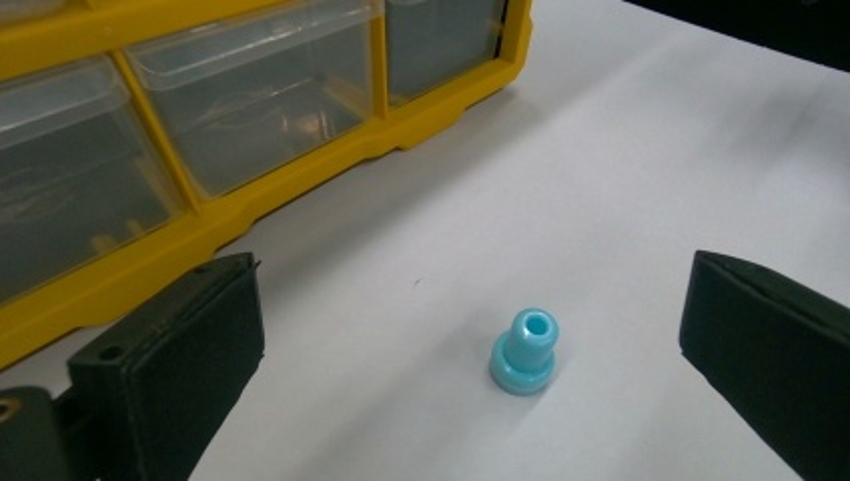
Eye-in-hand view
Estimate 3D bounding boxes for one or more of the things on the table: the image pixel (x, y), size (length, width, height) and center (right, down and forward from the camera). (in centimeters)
- light blue plastic piece: [522, 361], [2.2, 2.2, 3.6], [4.0, 4.8, 17.5] cm

